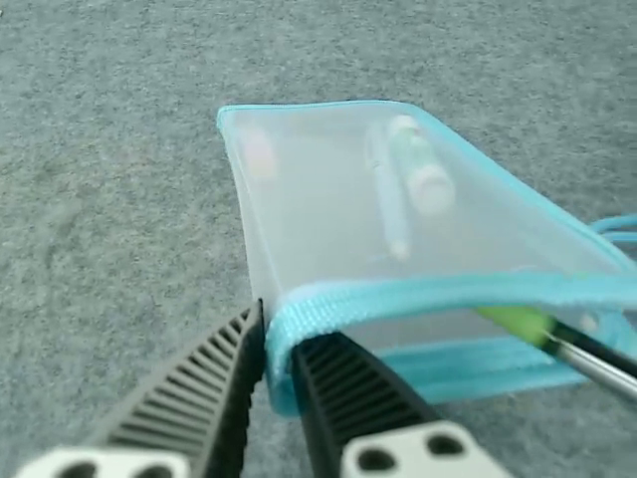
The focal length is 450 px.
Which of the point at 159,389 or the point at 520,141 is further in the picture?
the point at 520,141

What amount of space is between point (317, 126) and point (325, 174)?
3.9cm

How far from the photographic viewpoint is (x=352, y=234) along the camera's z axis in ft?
0.681

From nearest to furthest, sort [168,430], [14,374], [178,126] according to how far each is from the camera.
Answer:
[168,430], [14,374], [178,126]

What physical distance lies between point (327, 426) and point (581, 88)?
11.22 inches

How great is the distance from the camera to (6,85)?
0.296m

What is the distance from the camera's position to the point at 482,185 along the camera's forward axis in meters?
0.229

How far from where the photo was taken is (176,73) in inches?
11.63

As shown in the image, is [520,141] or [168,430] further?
[520,141]

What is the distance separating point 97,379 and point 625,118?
0.315 metres

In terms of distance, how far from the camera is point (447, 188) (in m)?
0.227

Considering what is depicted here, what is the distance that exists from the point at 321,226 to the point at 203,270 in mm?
65

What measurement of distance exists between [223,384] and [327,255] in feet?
0.358

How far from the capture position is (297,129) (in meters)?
0.258

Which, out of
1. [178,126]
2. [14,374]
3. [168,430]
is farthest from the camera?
[178,126]

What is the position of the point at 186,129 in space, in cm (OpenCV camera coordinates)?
(-8.0, -6.8, 27.1)

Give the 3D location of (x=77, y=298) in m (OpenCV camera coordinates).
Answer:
(-0.118, 0.027, 0.220)

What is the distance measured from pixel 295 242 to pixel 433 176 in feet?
0.274

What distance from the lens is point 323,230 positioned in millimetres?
210

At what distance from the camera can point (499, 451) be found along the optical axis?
180mm

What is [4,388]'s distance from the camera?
20.1 centimetres

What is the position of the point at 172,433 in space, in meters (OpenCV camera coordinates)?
(-0.026, 0.034, 0.080)
